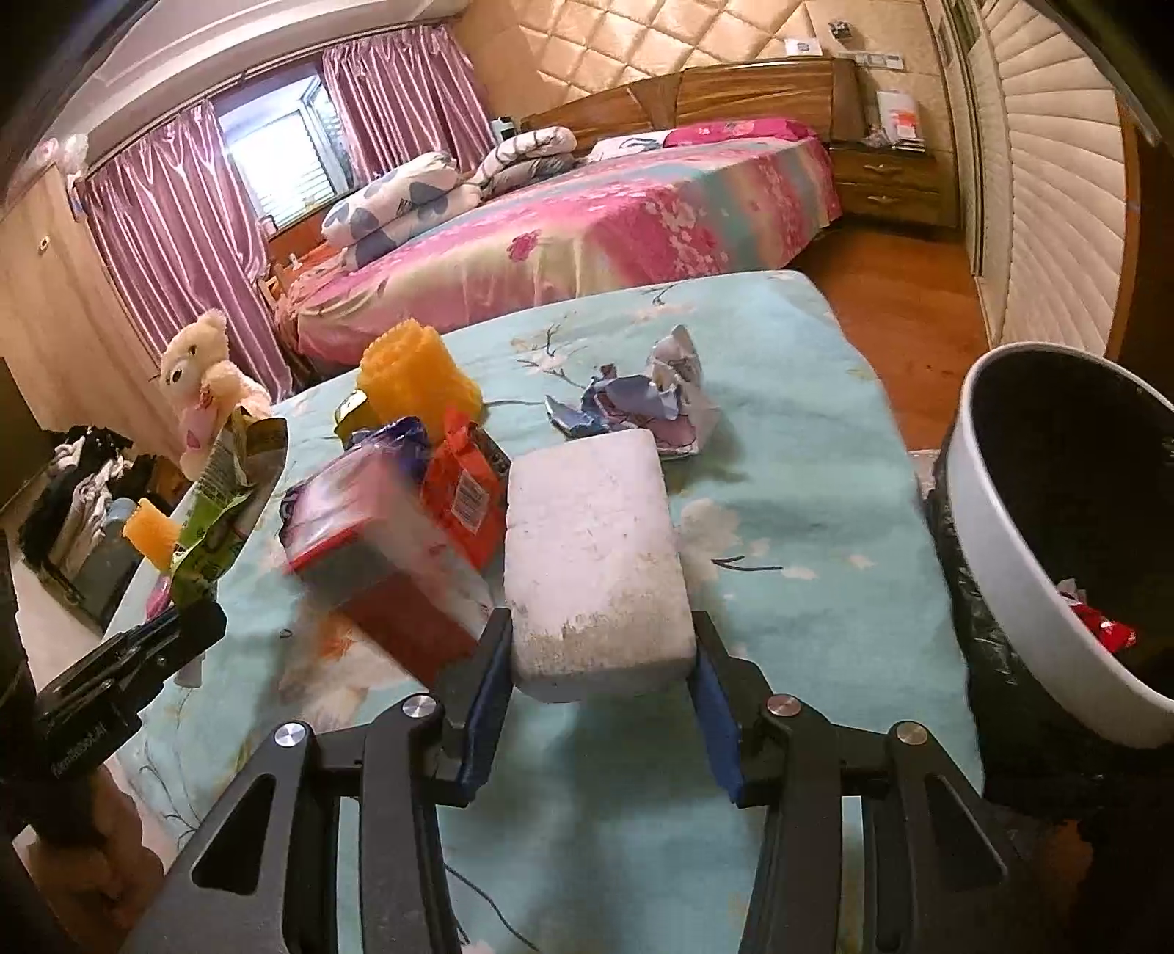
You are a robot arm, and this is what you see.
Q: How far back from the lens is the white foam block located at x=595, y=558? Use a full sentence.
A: The white foam block located at x=595, y=558 is at a depth of 11.1 centimeters.
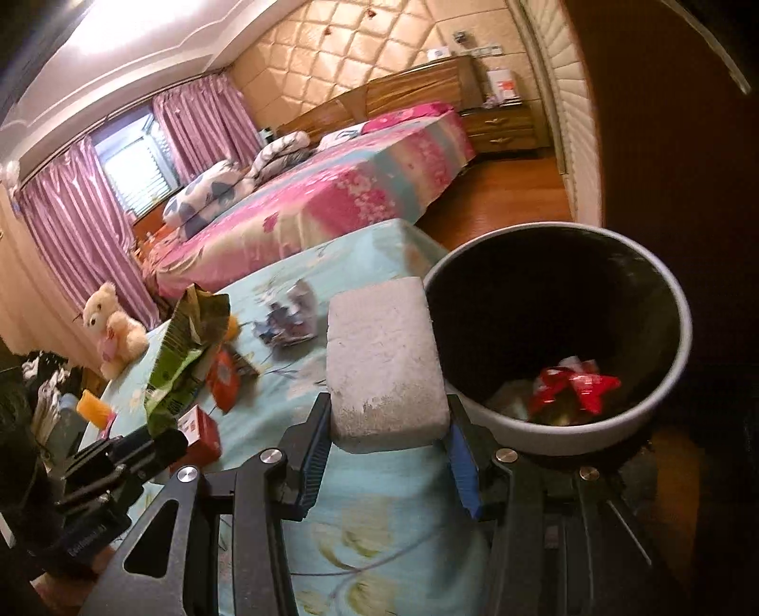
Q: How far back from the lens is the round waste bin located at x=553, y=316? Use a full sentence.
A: The round waste bin located at x=553, y=316 is at a depth of 23.9 centimeters.
